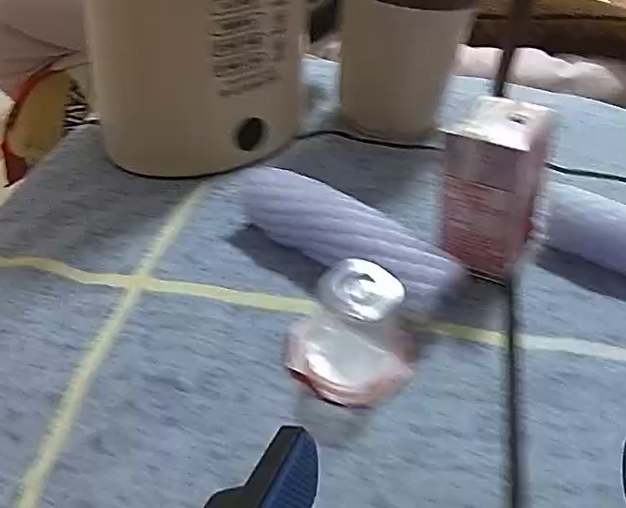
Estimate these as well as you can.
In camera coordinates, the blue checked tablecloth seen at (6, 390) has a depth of 20.9 cm.
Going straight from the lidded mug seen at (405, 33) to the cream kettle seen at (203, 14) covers 11.5 cm.
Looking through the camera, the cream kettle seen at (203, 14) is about 27.8 cm away.
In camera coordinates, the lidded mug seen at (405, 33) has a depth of 31.4 cm.
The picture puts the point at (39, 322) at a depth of 23.7 cm.
